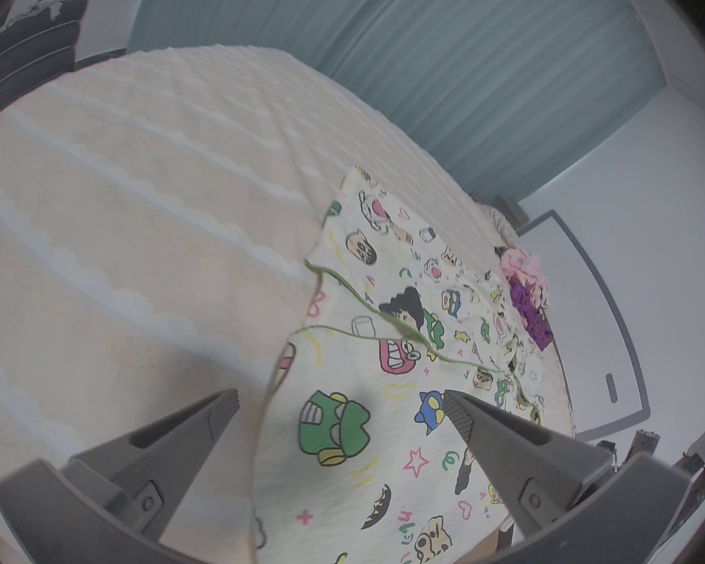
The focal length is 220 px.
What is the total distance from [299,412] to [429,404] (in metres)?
0.12

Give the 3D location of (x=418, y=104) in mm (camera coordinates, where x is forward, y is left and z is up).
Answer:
(1102, -422, 1103)

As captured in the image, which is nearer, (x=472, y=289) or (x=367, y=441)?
(x=367, y=441)

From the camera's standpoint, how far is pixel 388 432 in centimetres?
13.4

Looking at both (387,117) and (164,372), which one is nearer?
(164,372)

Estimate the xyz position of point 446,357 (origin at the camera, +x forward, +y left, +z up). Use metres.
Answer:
(0.216, -0.101, -0.080)

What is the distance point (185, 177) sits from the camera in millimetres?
139

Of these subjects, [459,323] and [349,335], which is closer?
[349,335]

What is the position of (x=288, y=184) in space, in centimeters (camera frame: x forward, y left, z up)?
(20.9, 6.5, 10.2)

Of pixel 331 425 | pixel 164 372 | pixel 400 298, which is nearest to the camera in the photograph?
pixel 164 372

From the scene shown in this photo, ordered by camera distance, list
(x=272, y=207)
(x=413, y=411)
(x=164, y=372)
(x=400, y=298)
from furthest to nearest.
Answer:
(x=400, y=298) → (x=272, y=207) → (x=413, y=411) → (x=164, y=372)

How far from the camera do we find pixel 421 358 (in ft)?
0.63

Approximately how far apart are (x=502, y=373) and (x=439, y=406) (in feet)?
0.68

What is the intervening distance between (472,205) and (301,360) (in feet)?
4.19

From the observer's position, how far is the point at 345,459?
107mm

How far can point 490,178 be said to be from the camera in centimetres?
147.1

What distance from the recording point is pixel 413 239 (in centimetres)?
31.8

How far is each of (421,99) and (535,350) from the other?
4.729 feet

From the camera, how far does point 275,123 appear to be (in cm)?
26.0

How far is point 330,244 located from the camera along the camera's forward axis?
0.19 meters

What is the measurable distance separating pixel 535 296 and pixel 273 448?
1.02 meters

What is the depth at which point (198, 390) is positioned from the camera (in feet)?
0.28

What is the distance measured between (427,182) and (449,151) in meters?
1.02
